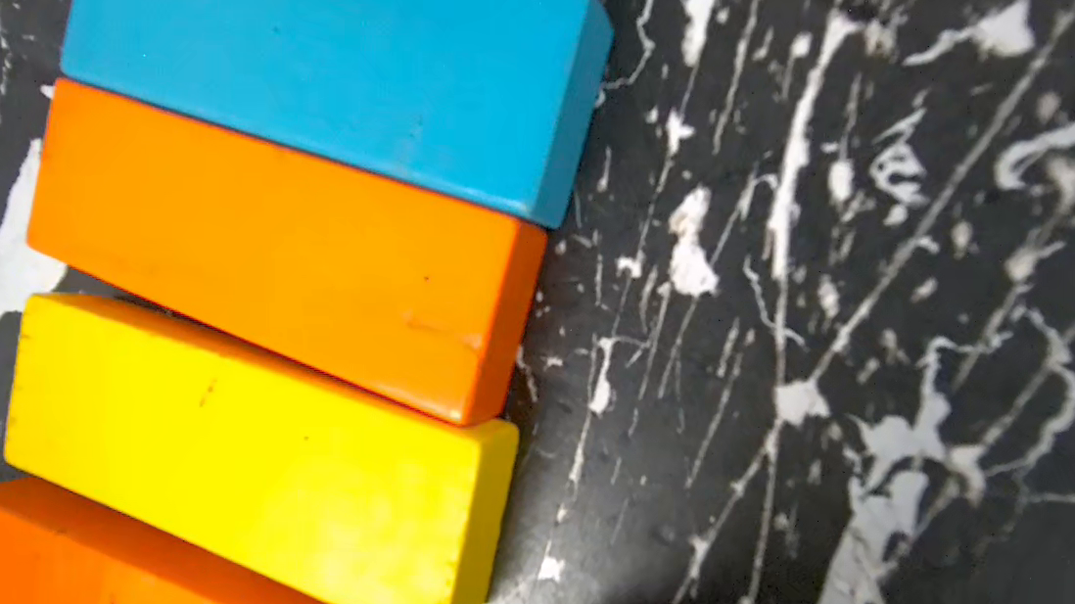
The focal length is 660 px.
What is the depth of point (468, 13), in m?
0.092
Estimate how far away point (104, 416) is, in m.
0.110
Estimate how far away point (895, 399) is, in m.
0.090
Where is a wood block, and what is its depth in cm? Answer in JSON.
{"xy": [352, 498], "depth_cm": 9.8}
